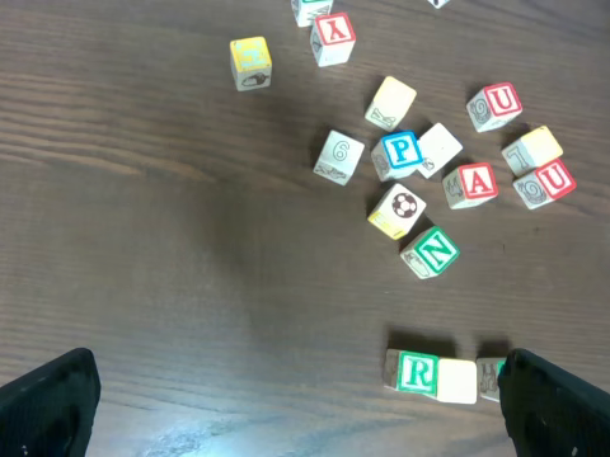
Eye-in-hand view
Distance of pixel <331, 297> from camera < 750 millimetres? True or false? True.
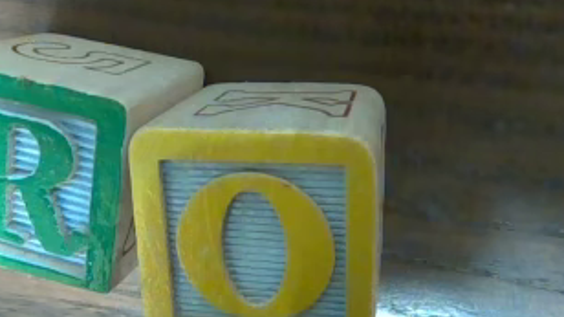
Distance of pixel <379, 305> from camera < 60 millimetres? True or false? False.
